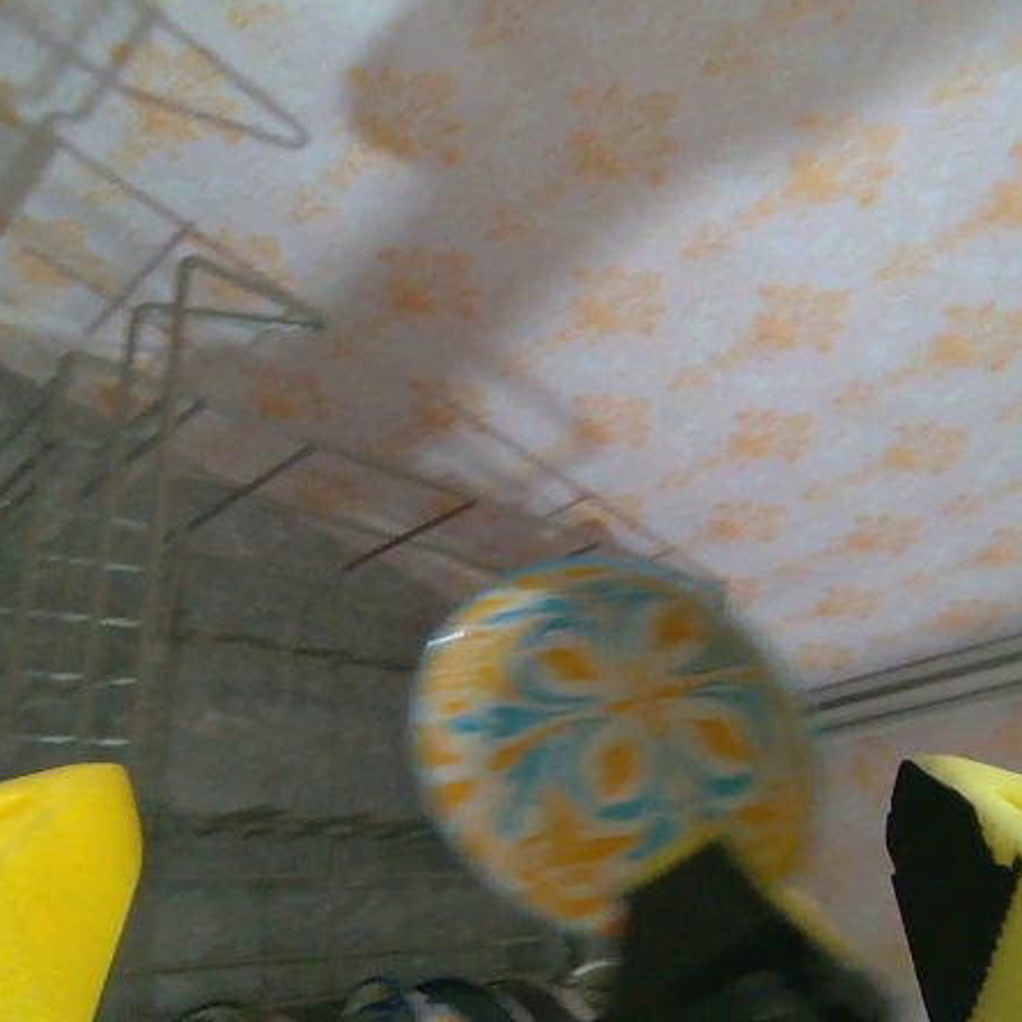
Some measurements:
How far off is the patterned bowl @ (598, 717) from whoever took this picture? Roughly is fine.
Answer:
30 centimetres
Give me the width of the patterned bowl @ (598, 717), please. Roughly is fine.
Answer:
12 centimetres
